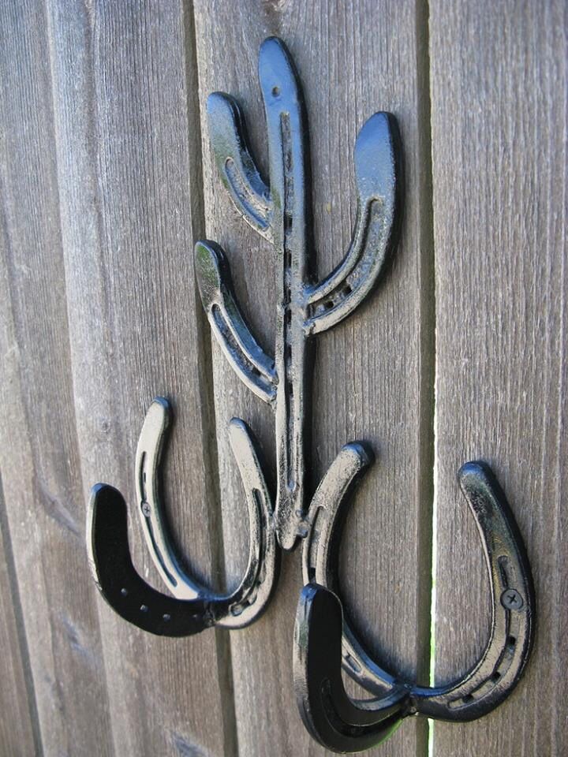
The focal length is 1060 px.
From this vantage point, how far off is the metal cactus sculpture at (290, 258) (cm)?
approx. 59.7 centimetres

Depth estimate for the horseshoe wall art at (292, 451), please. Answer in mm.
approx. 612 millimetres

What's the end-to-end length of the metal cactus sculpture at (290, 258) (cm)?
approx. 28.1 centimetres

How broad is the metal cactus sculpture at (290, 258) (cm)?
approx. 10.6 centimetres

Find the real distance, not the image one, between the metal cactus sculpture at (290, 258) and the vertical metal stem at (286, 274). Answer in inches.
approx. 0.4 inches

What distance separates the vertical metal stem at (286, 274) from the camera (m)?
approx. 0.600 metres

